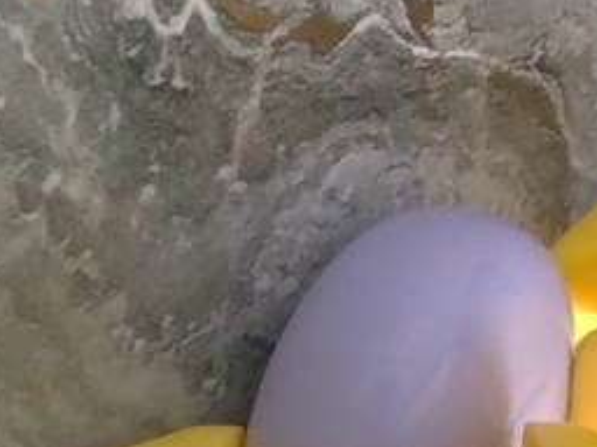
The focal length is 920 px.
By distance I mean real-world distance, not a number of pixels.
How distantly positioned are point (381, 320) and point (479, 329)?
1.2cm

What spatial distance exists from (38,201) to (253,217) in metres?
0.024

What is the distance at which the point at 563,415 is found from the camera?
110 mm

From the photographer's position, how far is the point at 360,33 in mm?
97

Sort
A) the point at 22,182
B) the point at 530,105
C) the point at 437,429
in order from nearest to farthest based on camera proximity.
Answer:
the point at 22,182
the point at 437,429
the point at 530,105

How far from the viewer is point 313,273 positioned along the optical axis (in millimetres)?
103

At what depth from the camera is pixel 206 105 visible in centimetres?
8.5

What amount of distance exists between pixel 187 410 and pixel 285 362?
1.1 centimetres

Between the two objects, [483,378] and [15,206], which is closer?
[15,206]

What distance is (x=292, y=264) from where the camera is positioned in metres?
0.100

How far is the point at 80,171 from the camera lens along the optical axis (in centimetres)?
7.8

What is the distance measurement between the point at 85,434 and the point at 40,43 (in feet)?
0.119

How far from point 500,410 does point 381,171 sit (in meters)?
0.030

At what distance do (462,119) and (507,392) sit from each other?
3.4 centimetres

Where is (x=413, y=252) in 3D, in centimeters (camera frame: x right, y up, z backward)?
(1.3, -0.3, -10.0)

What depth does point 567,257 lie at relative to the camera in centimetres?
12.2

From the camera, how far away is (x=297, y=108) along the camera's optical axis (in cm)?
9.3

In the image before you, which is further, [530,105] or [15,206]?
[530,105]

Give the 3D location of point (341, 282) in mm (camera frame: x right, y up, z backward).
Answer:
(5, -6, -97)

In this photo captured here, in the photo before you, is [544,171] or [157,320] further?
[544,171]

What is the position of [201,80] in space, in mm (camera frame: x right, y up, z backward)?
(-9, 13, -84)

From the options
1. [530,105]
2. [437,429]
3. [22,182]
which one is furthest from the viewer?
[530,105]

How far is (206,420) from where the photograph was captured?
0.319ft
